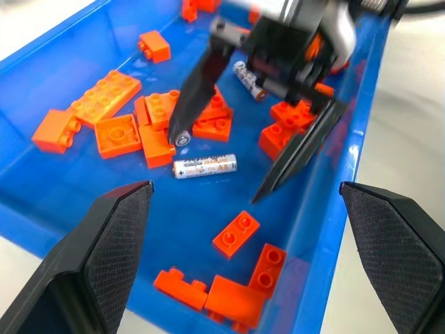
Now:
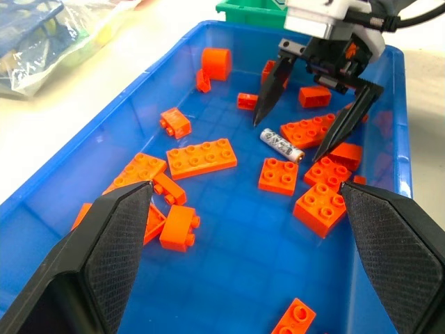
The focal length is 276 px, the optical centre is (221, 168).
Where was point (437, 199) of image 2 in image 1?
[396, 145]
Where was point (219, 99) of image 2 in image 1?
[203, 30]
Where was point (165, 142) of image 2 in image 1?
[142, 64]
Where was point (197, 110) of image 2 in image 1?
[179, 38]
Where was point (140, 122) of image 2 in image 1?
[117, 39]
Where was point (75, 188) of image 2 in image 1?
[42, 90]
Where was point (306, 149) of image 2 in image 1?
hidden
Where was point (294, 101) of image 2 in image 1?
hidden
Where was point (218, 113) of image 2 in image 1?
[200, 43]
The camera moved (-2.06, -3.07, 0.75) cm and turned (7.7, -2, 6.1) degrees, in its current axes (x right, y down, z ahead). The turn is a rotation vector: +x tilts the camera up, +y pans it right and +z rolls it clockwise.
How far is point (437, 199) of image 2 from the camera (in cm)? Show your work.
Same point in image 1: (396, 145)
Lens distortion: too large to triangulate
Estimated depth: about 22.7 cm
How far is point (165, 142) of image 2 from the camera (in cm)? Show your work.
Same point in image 1: (142, 64)
Lens distortion: small
With the camera's turn undone = (142, 64) rotated by (-7.7, 2, -6.1) degrees = (147, 113)
Parallax in y = 113 - 142 = -29 px
Pixels from centre = 113 - 168 = -55 px
Depth = (focal length * move down - pixels from centre * move ahead) / parallax = (276 * (-3.07) - (-55) * 0.75) / (-29) = (-847.32 - (-41.25)) / (-29) = -806.07 / (-29) = 27.8 cm
